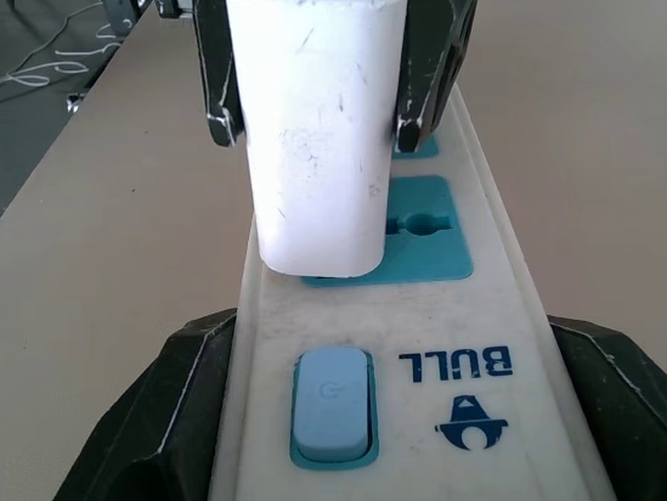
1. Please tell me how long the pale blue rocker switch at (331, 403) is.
My estimate is 0.7 inches.
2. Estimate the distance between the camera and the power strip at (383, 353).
Around 3.3 inches.
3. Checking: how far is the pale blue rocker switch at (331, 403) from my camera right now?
Roughly 2.9 inches from the viewpoint.
